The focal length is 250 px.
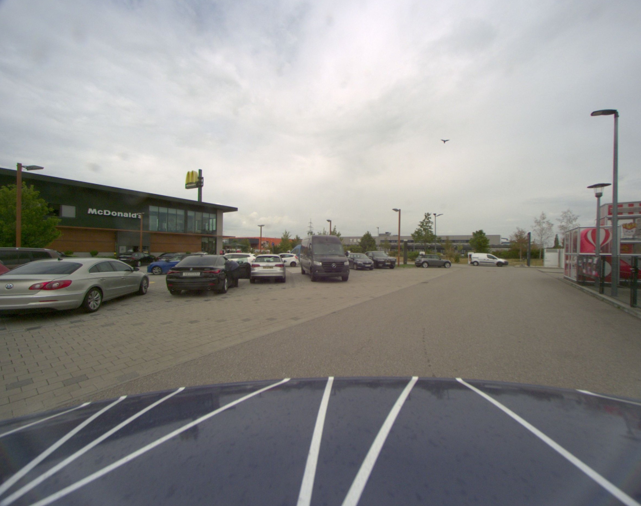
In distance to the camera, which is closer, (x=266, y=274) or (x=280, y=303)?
(x=280, y=303)

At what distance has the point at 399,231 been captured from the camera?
24946 millimetres

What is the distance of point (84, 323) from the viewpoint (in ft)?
20.5

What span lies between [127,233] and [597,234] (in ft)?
144

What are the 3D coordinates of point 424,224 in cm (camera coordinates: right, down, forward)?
(1210, -325, 2816)

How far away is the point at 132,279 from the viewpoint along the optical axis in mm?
8522

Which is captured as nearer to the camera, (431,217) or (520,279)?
(520,279)

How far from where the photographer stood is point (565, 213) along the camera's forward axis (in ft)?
135

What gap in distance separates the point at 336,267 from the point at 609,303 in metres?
9.52

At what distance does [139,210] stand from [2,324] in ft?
117

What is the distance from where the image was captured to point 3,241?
13.7 metres

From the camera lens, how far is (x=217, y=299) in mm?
9059

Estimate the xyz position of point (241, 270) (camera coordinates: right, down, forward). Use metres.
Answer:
(-3.45, 0.76, 11.09)

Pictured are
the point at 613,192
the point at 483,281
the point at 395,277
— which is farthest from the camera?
the point at 395,277

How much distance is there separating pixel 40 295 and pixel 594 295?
1566cm

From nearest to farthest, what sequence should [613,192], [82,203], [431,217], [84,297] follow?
[84,297]
[613,192]
[431,217]
[82,203]

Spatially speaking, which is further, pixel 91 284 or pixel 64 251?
pixel 64 251

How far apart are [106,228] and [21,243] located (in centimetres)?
2369

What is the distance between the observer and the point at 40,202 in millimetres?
14618

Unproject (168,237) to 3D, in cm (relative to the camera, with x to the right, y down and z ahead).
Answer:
(-2292, -242, 3884)

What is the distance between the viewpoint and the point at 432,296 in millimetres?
9282

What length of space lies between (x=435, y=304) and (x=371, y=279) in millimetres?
7546

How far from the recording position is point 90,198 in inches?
1261
